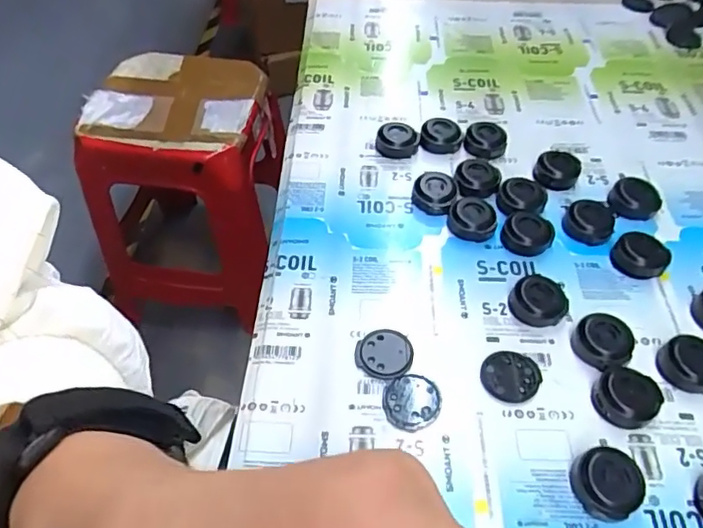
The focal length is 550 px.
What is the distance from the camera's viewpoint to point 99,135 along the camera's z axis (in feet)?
2.878

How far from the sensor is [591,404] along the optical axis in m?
0.279

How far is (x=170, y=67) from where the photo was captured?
3.238 ft

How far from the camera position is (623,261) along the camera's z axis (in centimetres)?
33.5

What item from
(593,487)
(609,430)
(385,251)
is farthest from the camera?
(385,251)

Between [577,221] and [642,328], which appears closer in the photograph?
[642,328]

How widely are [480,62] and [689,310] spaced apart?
269 mm

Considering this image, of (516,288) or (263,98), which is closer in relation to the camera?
(516,288)

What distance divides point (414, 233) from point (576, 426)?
0.148m

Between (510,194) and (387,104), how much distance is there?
13.6 centimetres

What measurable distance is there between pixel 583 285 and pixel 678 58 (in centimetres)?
28.2

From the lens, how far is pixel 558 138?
41.1 cm

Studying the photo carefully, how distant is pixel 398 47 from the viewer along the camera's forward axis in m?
0.491

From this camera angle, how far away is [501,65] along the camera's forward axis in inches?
18.55

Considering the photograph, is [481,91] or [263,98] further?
[263,98]

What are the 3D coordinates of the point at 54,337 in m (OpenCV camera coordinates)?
(-0.116, 0.029, 0.215)

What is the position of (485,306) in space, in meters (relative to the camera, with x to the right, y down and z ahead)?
(0.078, 0.025, 0.321)

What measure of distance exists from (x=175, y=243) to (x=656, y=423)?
4.215 ft

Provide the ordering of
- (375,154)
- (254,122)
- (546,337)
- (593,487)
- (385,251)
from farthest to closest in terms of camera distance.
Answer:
1. (254,122)
2. (375,154)
3. (385,251)
4. (546,337)
5. (593,487)

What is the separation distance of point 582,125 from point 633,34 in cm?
15.4

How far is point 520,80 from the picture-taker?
0.460 meters

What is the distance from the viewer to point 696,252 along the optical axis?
344 millimetres

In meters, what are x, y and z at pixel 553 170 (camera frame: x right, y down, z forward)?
(0.136, -0.063, 0.371)
